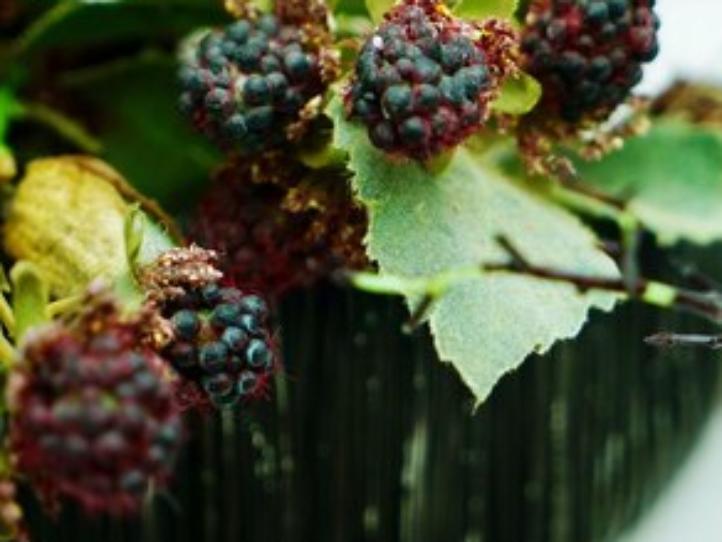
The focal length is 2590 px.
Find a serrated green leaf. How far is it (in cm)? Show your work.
Position in the image: (473, 241)
Edges: (337, 129), (567, 337)
Span in the image = sqrt((567 - 337)^2 + (337 - 129)^2) = 310 px
True span: about 3.5 cm
Depth = focal length * true span / span in the image = 2590 * 3.5 / 310 = 29.2 cm
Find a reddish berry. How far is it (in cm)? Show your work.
Position in the image: (92, 417)
Edges: (65, 327), (124, 511)
Span in the image = sqrt((124 - 65)^2 + (511 - 327)^2) = 193 px
True span: about 1.9 cm
Depth = focal length * true span / span in the image = 2590 * 1.9 / 193 = 25.5 cm
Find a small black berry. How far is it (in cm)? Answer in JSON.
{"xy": [589, 43], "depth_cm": 29.0}
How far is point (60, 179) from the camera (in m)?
0.303
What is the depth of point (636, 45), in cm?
29.2
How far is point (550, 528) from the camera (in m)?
0.357
